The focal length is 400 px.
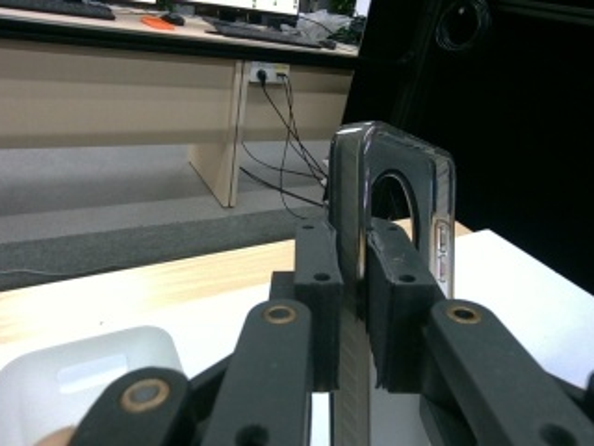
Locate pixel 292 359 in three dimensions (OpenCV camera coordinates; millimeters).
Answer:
(-1, 20, 60)

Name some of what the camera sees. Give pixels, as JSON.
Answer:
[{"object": "case", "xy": [394, 197]}]

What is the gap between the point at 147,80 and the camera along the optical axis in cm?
149.5

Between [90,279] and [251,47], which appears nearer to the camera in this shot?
[90,279]

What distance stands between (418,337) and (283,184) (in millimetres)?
2163

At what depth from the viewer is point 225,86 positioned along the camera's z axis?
63.97 inches

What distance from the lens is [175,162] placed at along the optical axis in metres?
2.274

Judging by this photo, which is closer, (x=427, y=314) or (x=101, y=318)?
(x=427, y=314)

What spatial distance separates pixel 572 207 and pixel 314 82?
112.6cm

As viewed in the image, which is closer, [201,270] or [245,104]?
[201,270]

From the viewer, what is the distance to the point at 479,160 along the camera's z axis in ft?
4.148

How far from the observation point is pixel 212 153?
6.424 ft

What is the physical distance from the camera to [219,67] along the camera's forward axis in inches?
62.01

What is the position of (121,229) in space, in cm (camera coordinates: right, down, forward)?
(-70.6, 2.6, 165.3)

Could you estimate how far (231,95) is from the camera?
1.657m

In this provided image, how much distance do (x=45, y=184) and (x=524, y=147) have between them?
1.943 metres

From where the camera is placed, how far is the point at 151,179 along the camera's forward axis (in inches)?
81.23

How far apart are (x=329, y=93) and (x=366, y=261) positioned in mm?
1816
